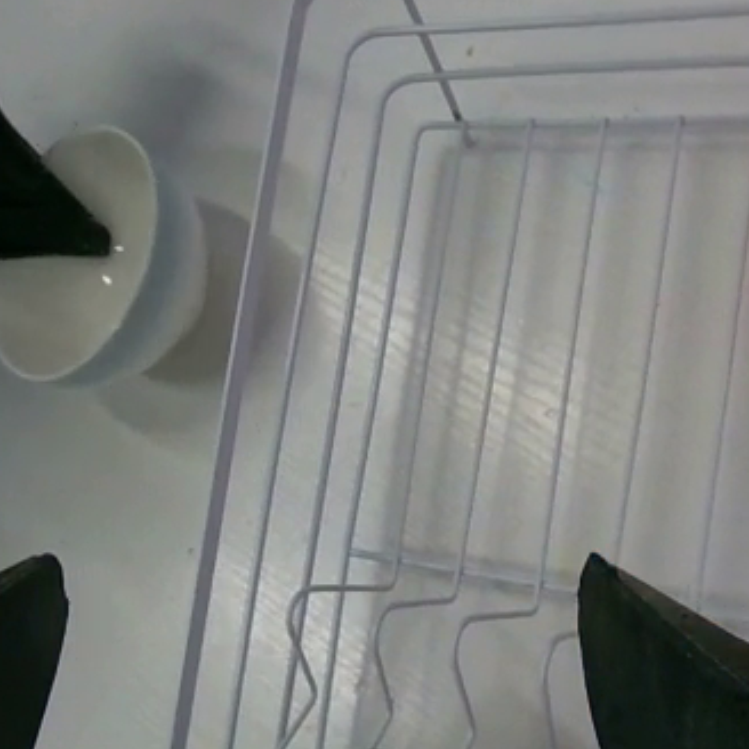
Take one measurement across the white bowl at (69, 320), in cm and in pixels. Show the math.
Physical size ≈ 10.6 cm
Edge pixels: (46, 383), (158, 168)
Size in pixels = sqrt((158 - 46)^2 + (383 - 168)^2) = 242 px
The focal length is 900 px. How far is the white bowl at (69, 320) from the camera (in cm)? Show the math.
Depth = focal length * physical size / size in pixels = 900 * 10.6 / 242 = 39.4 cm
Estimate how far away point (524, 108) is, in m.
0.402
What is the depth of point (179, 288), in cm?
39.0
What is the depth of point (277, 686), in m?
0.421
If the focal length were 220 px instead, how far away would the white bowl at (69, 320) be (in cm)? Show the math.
Depth = focal length * physical size / size in pixels = 220 * 10.6 / 242 = 9.6 cm
